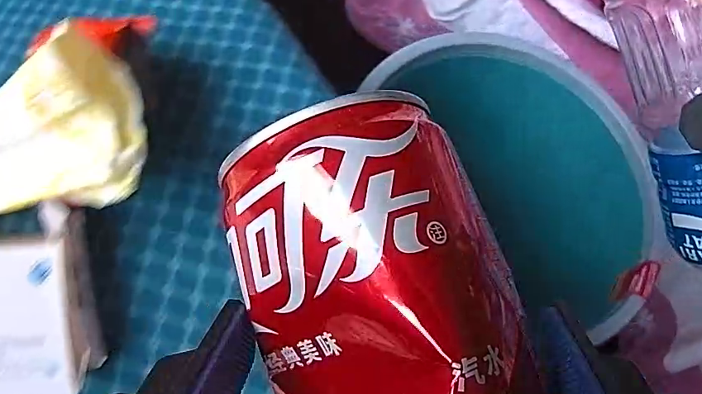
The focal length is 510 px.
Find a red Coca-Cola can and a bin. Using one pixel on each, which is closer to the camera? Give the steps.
Red Coca-Cola can: pixel (392, 325), depth ≈ 8.5 cm
Bin: pixel (541, 143), depth ≈ 43.4 cm
Depths: 8.5 < 43.4
Closer to the camera: red Coca-Cola can
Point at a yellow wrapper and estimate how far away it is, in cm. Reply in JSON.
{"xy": [28, 143], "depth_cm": 14.1}
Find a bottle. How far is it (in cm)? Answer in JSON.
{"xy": [698, 60], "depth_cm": 14.6}
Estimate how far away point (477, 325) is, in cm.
8.9
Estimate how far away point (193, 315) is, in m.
0.19
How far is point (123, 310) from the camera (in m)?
0.18
